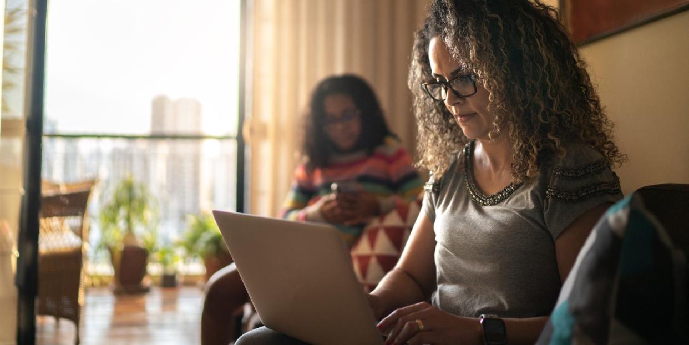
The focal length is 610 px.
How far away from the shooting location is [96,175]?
525 centimetres

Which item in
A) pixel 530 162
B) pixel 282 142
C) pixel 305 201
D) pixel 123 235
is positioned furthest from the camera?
pixel 123 235

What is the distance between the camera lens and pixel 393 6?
12.6 ft

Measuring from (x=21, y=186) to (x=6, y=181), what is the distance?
0.06 meters

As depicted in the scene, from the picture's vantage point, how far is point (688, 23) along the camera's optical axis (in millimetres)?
1193

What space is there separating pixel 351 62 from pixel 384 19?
343 mm

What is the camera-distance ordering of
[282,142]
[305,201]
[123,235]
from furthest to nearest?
[123,235] > [282,142] > [305,201]

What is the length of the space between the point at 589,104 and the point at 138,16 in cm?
464

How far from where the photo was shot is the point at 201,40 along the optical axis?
5.11 metres

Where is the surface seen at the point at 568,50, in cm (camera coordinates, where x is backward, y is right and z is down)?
(-118, 44, -24)

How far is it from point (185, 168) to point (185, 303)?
5.72 ft

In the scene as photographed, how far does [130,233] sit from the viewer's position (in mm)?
4570

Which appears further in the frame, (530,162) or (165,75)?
(165,75)

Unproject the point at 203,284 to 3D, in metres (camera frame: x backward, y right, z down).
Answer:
(-4.72, -1.10, 0.88)

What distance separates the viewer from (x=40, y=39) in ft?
8.27

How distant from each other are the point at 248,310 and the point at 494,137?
246 centimetres

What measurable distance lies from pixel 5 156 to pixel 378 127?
1.52 meters

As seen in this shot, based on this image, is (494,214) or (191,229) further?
(191,229)

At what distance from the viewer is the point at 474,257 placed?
1168mm

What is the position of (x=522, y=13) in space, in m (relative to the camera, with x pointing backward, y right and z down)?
(-1.17, 0.34, -0.31)

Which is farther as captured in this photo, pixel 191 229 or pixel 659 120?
pixel 191 229

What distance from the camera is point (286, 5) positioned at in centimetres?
380

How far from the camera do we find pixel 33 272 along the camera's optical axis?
247 cm
